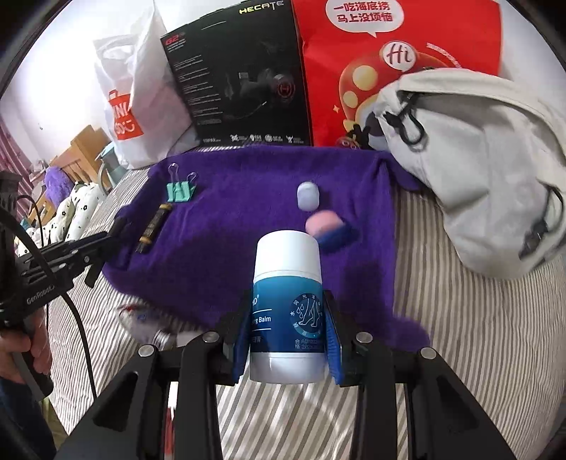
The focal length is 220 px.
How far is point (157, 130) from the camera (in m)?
0.290
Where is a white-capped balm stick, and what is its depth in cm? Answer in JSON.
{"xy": [287, 304], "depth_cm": 9.0}
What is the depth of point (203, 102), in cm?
27.3
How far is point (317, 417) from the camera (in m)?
0.126
